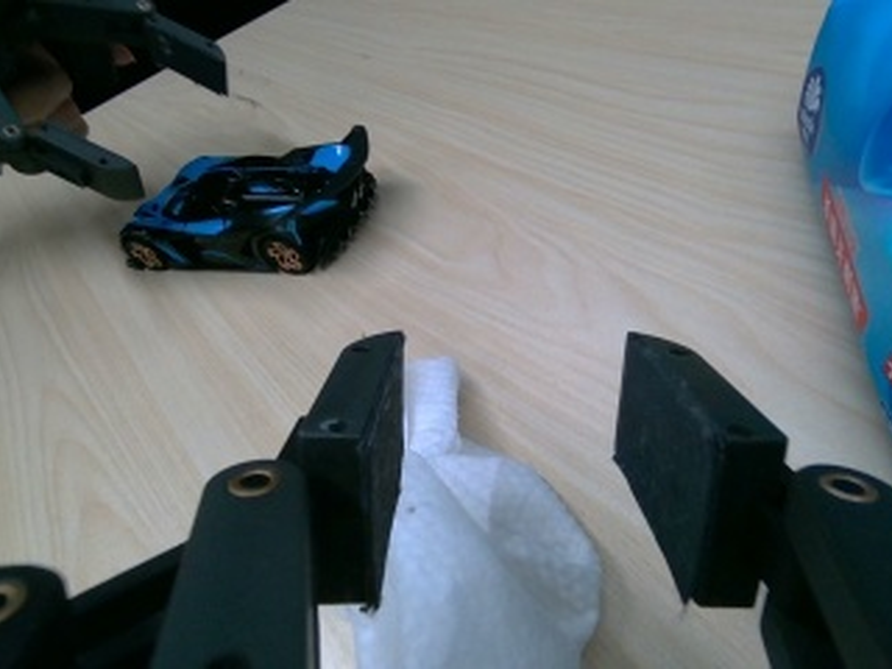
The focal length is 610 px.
Question: If the car were picked up and set down right beside the crumpled white wipe, would it have moved mostly toward the camera or away from the camera?
A: away from the camera B: toward the camera
Answer: B

Question: From the camera's view, would pushing the crumpled white wipe on its left side make it slide toward the car?
A: no B: yes
Answer: A

Question: Trimming the image upward from its lower edge, which of the car or the crumpled white wipe is the first to be trimmed off?
A: the crumpled white wipe B: the car
Answer: A

Question: With the camera turned upside down around its lens axis, which side of the car would the crumpled white wipe be on, right or left?
A: left B: right
Answer: A

